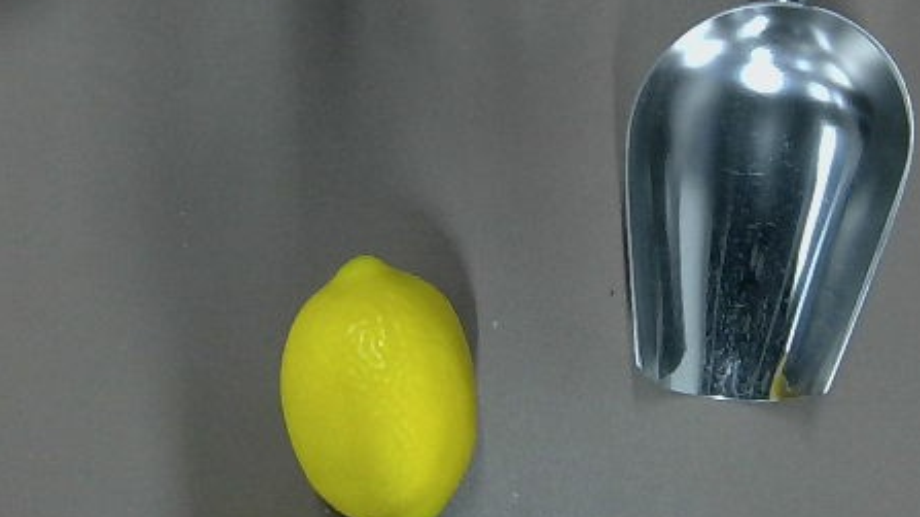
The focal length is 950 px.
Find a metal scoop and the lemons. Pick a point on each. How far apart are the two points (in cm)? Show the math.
Metal scoop: pixel (770, 217), depth ≈ 33.3 cm
Lemons: pixel (379, 398), depth ≈ 29.9 cm
Gap across the image ≈ 14.2 cm
Depth gap = 33.3 - 29.9 = 3.4 cm
Total distance = √(gap across the image² + depth gap²) = √(14.2² + 3.4²) = 14.6 cm
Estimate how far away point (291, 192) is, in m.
0.362
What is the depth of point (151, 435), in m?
0.357
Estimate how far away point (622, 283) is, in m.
0.360
